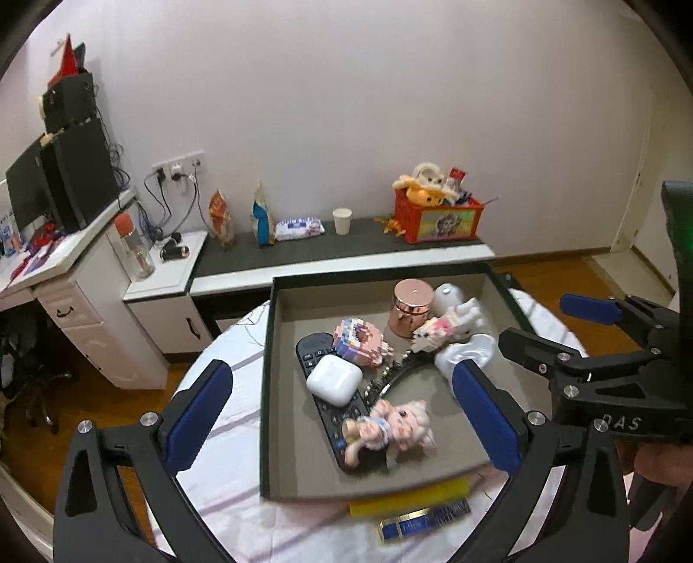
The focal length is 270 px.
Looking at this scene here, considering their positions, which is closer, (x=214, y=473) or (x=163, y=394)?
(x=214, y=473)

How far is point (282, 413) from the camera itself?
233mm

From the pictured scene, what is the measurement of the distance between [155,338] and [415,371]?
3.582 ft

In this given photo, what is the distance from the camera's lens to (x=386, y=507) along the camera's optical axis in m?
0.154

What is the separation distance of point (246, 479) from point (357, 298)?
0.240 metres

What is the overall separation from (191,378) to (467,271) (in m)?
0.370

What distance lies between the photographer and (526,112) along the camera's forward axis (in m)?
0.882

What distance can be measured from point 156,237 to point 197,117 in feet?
1.855

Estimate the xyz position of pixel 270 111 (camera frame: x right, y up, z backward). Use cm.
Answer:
(-25.6, 64.2, -81.6)

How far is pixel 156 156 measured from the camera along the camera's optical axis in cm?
80.4

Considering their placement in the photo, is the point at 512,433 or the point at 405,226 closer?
the point at 512,433

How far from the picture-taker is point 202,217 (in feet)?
3.365

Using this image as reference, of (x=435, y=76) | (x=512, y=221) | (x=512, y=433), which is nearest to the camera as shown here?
(x=512, y=433)

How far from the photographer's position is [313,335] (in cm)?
28.6

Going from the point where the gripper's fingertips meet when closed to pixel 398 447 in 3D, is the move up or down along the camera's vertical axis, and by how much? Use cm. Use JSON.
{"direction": "down", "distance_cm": 10.1}

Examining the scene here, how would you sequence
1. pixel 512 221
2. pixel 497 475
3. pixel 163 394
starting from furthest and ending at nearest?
pixel 512 221 → pixel 163 394 → pixel 497 475

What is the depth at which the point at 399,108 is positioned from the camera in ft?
2.867

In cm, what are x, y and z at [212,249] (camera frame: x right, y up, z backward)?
(-52.5, 14.4, -100.4)

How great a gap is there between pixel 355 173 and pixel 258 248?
500 mm

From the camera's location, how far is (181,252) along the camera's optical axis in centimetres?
89.2

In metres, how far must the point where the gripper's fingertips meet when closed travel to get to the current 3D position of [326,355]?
0.119

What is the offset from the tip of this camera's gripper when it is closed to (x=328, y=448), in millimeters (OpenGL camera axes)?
(-11, -114, -79)

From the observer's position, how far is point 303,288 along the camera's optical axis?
31.4 cm

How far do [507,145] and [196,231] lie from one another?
154.9 cm

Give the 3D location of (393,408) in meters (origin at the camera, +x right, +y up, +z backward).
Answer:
(0.045, -0.104, -0.206)

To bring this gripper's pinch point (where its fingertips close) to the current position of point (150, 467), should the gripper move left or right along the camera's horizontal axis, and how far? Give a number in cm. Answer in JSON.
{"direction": "left", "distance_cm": 4.9}

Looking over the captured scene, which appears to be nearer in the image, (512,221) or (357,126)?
(357,126)
